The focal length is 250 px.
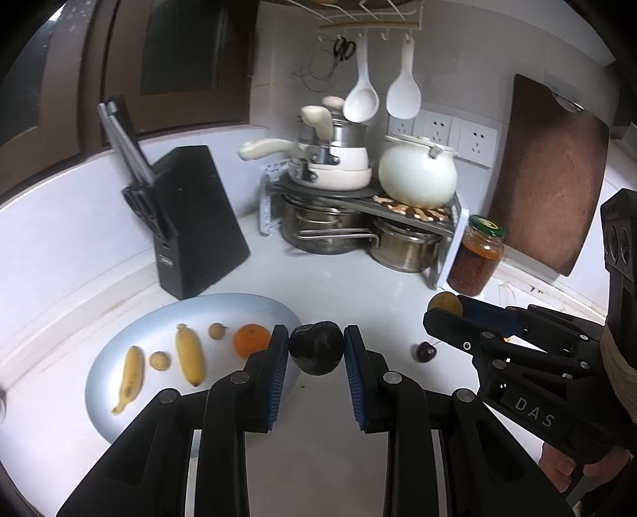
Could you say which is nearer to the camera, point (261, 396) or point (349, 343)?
point (261, 396)

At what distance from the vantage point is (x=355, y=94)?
0.386 m

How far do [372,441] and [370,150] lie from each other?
0.586 metres

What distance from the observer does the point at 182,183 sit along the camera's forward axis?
275mm

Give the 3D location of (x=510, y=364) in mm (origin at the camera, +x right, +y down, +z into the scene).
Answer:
(83, 40, 74)

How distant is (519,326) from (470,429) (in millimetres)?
110

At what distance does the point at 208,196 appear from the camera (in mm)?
325

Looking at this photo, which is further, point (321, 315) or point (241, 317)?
point (321, 315)

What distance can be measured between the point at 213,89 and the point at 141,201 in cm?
33.6

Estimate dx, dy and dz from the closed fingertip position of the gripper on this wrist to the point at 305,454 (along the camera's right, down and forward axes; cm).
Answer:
(-0.9, 15.1, 6.4)

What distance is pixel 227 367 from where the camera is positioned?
26.9 centimetres

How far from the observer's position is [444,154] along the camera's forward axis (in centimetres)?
35.6

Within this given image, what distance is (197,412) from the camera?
0.216 feet

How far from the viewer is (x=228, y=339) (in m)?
0.305

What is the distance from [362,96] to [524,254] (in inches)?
20.24

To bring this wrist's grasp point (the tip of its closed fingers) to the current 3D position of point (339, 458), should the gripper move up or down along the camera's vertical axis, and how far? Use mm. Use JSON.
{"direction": "down", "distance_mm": 155}

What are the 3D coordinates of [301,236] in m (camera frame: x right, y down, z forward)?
(-0.023, -0.057, 0.418)

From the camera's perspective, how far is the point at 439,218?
389 mm

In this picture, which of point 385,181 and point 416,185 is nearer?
point 416,185

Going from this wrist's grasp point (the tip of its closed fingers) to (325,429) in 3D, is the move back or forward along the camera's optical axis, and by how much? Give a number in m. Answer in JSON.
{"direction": "forward", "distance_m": 0.089}

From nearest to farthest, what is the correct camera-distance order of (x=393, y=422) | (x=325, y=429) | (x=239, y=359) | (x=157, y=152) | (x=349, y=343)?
(x=393, y=422) < (x=349, y=343) < (x=325, y=429) < (x=239, y=359) < (x=157, y=152)

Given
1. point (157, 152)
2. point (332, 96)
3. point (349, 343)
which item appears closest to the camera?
point (349, 343)

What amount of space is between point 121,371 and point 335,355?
0.303 m

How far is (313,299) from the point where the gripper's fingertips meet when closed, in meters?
0.266

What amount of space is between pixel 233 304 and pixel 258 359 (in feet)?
0.883

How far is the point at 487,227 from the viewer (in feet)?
1.162

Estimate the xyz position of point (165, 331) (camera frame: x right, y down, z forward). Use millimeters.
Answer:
(-216, 89, 296)
